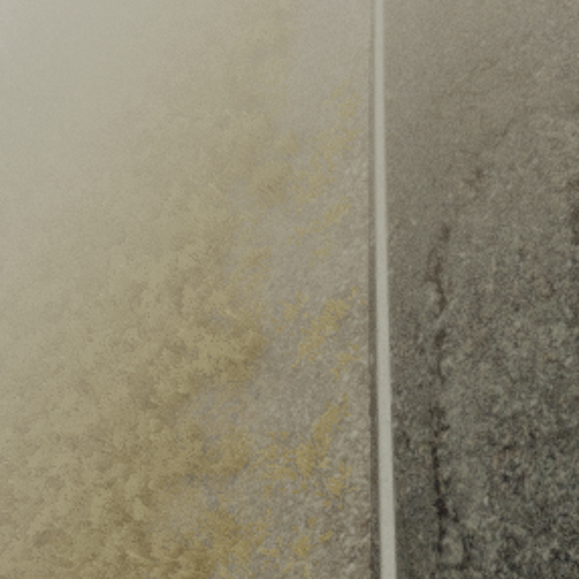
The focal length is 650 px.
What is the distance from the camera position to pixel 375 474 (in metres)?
6.56

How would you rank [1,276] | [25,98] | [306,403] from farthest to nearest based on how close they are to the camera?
[25,98] → [1,276] → [306,403]

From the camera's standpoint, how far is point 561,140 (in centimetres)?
770

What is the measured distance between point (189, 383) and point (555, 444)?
5675mm

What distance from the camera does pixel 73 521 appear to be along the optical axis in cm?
949

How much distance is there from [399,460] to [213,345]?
3502 millimetres

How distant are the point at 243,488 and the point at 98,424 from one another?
356 centimetres

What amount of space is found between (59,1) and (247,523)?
89.2 feet

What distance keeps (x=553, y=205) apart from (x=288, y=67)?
8431 millimetres

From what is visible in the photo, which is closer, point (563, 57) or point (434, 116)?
point (563, 57)

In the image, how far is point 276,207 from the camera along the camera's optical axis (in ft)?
37.3

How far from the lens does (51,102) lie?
24.0m

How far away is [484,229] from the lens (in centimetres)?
763

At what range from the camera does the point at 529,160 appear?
7839mm

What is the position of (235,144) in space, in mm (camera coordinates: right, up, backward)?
(-940, 2504, -12764)

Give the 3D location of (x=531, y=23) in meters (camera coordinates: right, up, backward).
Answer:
(3.31, 3.47, -9.45)

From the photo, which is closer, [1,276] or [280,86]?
[280,86]

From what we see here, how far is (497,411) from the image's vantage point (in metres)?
6.01

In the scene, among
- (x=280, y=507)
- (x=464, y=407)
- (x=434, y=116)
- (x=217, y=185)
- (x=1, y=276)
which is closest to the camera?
(x=464, y=407)

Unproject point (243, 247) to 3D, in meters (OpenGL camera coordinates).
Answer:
(-0.72, 0.58, -11.19)

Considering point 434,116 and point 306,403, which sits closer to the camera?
point 306,403

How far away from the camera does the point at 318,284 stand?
9.36 meters

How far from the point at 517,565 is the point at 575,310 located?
2.53 m
